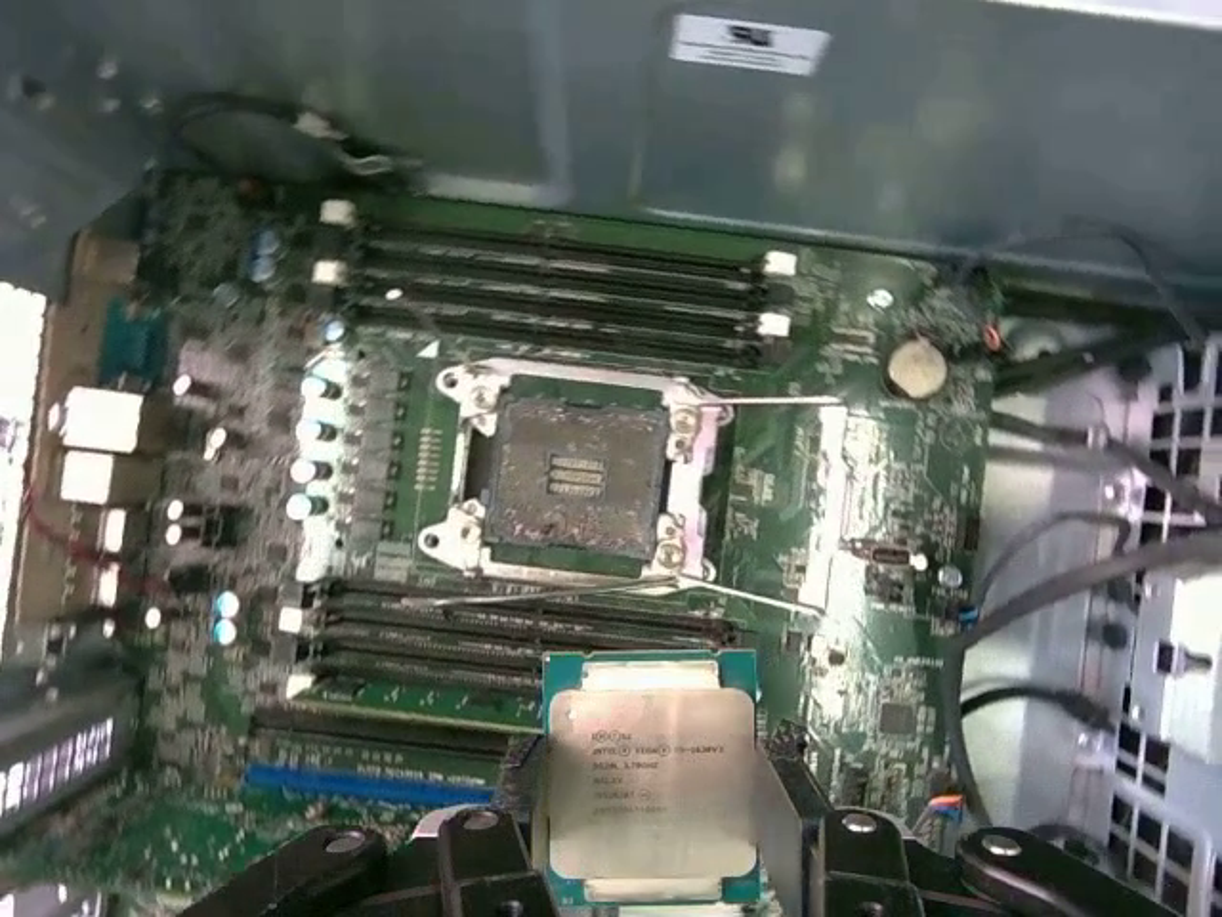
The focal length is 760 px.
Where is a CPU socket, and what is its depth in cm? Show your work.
Location: (583, 467)
Edge pixels: (455, 463), (702, 490)
Size in pixels = √((702 − 455)² + (490 − 463)²) = 248 px
Real size ≈ 8.4 cm
Distance from the camera = focal length × real size ÷ size in pixels = 760 × 8.4 ÷ 248 = 25.7 cm
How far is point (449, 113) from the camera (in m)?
0.204
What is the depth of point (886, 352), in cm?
26.5
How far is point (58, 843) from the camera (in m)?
0.204
